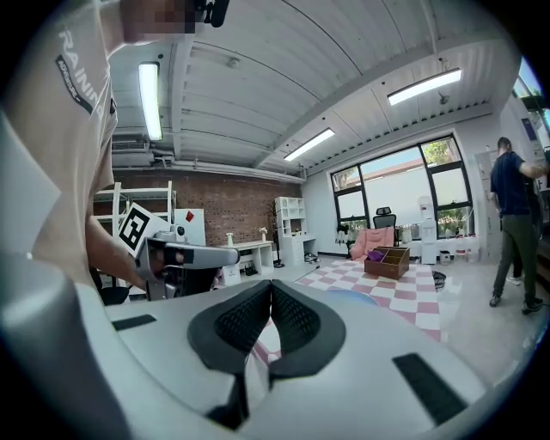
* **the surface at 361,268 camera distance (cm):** 65
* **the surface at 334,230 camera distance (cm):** 365
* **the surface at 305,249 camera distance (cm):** 409
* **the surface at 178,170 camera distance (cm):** 247
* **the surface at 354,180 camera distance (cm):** 332
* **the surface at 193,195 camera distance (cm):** 264
